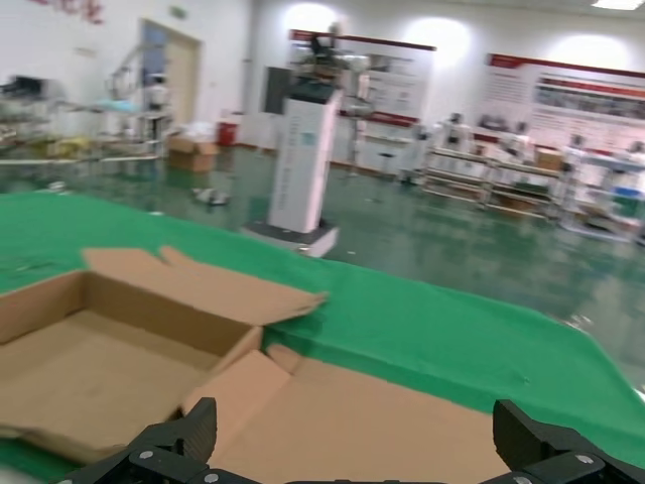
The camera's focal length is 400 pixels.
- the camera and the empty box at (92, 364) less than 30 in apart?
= yes
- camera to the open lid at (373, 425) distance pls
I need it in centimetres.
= 39.2
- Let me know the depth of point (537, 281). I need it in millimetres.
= 3317
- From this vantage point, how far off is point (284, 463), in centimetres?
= 31.6
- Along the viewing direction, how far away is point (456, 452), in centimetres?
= 37.7
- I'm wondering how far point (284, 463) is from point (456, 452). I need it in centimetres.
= 17.2
